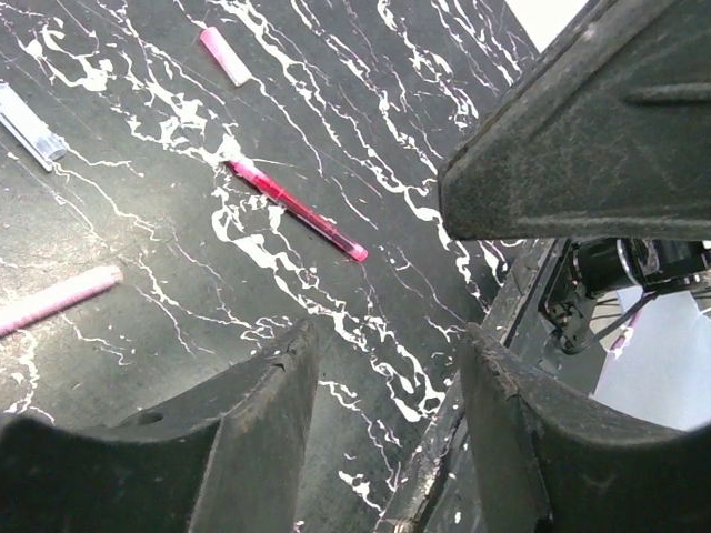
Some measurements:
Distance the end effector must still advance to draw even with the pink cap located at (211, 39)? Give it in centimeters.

25.0 cm.

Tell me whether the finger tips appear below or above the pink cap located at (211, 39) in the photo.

Below.

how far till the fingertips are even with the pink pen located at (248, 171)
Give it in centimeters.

16.9 cm.

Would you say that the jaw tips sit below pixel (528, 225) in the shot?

Yes.

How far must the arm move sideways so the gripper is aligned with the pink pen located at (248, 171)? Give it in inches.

Left: 3.7 in.

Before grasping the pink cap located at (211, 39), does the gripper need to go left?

Yes.

